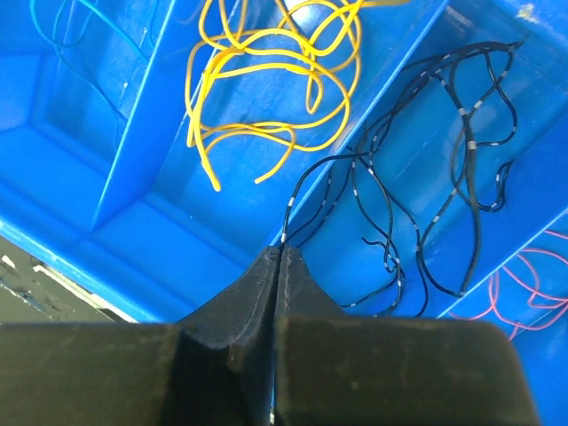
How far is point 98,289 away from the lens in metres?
0.189

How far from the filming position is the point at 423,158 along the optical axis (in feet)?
0.654

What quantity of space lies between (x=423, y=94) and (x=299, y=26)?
2.74 inches

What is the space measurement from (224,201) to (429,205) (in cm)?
12.2

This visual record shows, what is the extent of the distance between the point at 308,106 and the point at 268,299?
0.127m

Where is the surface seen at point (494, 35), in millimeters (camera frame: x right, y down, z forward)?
(94, -79, 165)

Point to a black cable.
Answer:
[416, 151]

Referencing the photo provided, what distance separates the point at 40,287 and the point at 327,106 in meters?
0.293

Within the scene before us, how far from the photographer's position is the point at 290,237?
235 mm

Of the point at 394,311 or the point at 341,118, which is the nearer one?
the point at 341,118

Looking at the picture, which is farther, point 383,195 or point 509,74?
point 383,195

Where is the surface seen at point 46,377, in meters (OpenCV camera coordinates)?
(-0.019, 0.013, 0.031)

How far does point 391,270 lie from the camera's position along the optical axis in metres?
0.226

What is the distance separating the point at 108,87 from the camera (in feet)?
0.748

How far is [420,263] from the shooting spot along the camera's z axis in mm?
214

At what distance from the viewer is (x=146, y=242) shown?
0.223 metres

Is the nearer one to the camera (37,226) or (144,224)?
(37,226)

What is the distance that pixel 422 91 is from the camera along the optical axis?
185 millimetres
